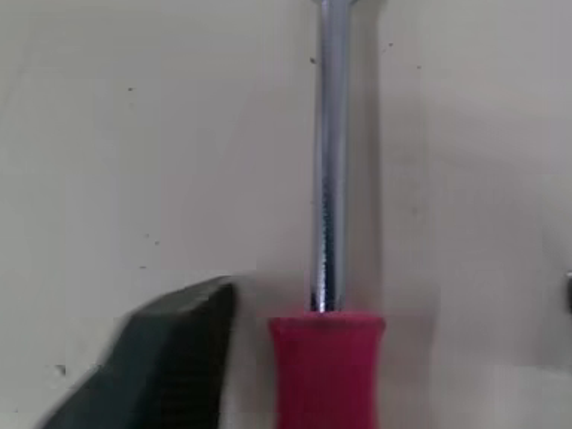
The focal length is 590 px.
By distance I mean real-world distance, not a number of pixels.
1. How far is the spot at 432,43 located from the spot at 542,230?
~39 mm
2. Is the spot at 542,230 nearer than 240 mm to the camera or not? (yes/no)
yes
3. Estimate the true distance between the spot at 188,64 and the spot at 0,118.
~35 mm
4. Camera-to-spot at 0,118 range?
~112 mm
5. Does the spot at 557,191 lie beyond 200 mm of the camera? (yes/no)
no
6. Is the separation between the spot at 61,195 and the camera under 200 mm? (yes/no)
yes
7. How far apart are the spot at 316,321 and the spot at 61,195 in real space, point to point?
~53 mm
